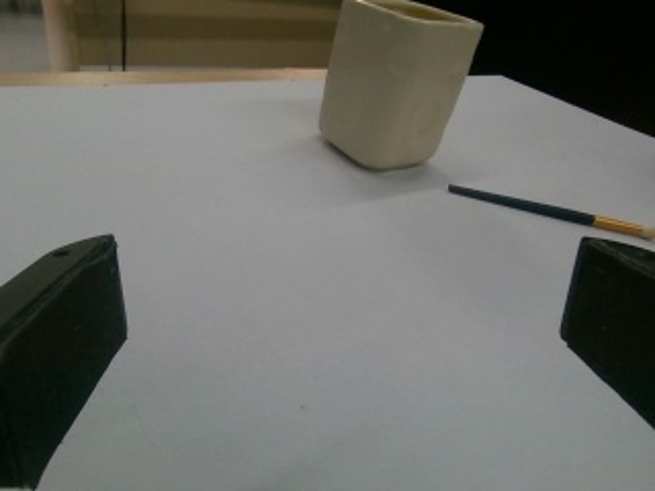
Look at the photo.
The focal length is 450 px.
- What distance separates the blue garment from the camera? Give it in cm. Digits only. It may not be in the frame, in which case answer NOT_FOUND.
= NOT_FOUND
- depth of point (5, 82)
Give it in cm. Digits only.
= 37.7
- Locate a paintbrush and estimate the distance from the camera (cm). It may not be in the frame, in which case answer NOT_FOUND.
= (551, 211), 34.1 cm
